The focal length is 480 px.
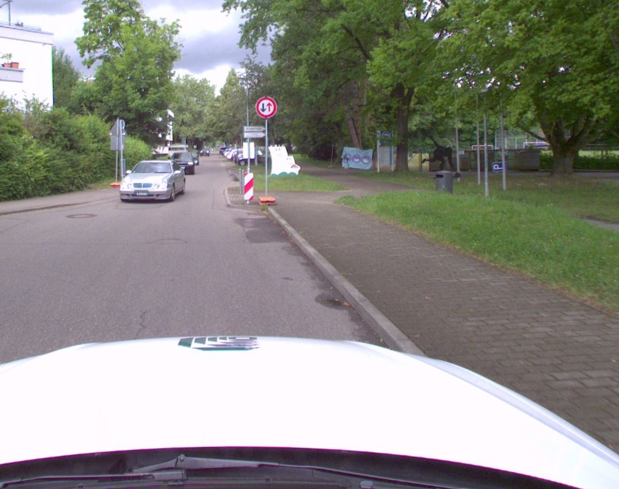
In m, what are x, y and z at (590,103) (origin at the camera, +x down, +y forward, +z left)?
(-4.50, 16.67, -8.56)

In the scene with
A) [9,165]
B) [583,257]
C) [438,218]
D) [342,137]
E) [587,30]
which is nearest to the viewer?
[583,257]

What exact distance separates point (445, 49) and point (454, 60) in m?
2.15

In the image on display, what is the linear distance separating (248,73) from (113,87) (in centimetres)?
1178

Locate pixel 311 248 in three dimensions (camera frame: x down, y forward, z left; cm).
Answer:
(4, 740, 3)

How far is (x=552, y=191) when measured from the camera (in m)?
21.5

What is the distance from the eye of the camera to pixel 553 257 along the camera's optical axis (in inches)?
242

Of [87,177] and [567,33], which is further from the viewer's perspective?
[87,177]

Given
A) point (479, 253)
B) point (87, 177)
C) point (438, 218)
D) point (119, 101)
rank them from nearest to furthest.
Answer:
point (479, 253), point (438, 218), point (87, 177), point (119, 101)

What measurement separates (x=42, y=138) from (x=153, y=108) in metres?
18.0

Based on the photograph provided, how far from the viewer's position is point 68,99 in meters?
32.8

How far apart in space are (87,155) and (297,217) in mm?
12039

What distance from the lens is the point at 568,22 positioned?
16.6 meters

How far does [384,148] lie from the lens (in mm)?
33598

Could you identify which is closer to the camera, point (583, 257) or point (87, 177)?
point (583, 257)

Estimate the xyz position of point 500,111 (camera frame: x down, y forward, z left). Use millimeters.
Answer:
(-4455, 17164, -6166)

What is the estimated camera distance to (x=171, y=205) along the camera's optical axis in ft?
45.3

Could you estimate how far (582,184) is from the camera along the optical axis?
76.7 ft

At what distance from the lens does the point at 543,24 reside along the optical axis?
50.9 ft

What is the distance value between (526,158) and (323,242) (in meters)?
35.2

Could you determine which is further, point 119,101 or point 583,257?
point 119,101

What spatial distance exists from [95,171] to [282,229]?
13.5 meters

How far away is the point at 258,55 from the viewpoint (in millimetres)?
26937
